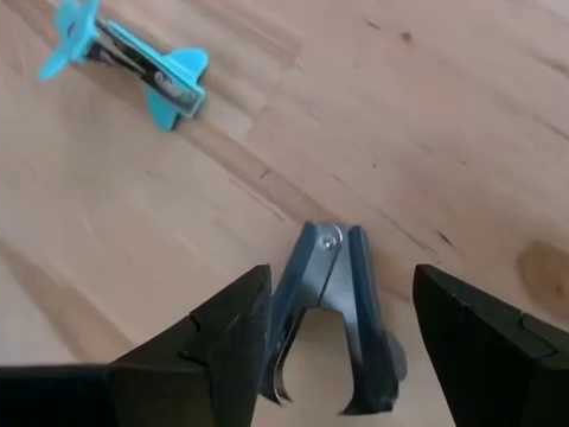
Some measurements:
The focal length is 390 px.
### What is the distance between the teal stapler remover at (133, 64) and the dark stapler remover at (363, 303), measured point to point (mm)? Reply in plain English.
The Euclidean distance from the teal stapler remover at (133, 64) to the dark stapler remover at (363, 303) measures 111 mm.

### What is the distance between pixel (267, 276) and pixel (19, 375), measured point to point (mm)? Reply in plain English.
The Euclidean distance from pixel (267, 276) to pixel (19, 375) measures 66 mm.

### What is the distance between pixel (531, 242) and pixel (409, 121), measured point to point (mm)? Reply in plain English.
The Euclidean distance from pixel (531, 242) to pixel (409, 121) measures 49 mm.

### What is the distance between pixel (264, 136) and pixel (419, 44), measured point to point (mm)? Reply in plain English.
The Euclidean distance from pixel (264, 136) to pixel (419, 44) measures 57 mm.

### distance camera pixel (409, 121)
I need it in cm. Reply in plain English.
In this image, the depth of pixel (409, 121) is roughly 11.3 cm.

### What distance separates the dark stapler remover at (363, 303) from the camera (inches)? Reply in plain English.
Looking through the camera, the dark stapler remover at (363, 303) is about 4.6 in away.

